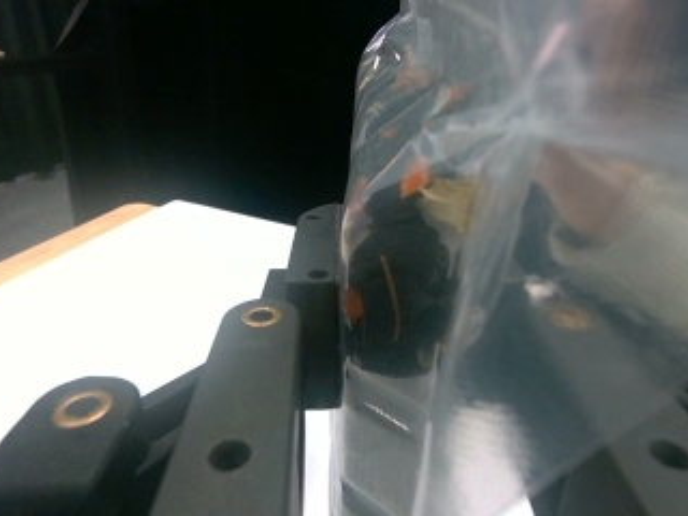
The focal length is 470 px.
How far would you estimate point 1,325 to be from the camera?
402mm

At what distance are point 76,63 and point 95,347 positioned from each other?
117.7cm

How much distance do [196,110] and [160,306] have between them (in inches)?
35.58

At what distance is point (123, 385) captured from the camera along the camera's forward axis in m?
0.064

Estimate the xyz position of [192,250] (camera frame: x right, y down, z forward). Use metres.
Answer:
(-0.173, -0.009, 0.539)

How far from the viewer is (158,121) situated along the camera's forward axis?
133.0cm

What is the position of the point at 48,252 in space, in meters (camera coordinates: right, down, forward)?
(-0.331, -0.006, 0.528)

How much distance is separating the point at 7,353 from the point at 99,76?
116.0 cm

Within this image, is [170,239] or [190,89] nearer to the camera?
[170,239]

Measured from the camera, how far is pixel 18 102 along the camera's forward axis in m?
2.150

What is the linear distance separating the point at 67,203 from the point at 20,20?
0.813 meters

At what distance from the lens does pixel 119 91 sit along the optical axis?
1.324m

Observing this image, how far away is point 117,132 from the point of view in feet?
4.479

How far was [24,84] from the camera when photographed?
215.8cm

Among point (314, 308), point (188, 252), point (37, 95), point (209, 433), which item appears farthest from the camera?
point (37, 95)

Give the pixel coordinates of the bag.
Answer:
(564,216)

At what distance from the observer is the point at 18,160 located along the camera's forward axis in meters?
2.230

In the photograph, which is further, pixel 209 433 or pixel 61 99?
pixel 61 99
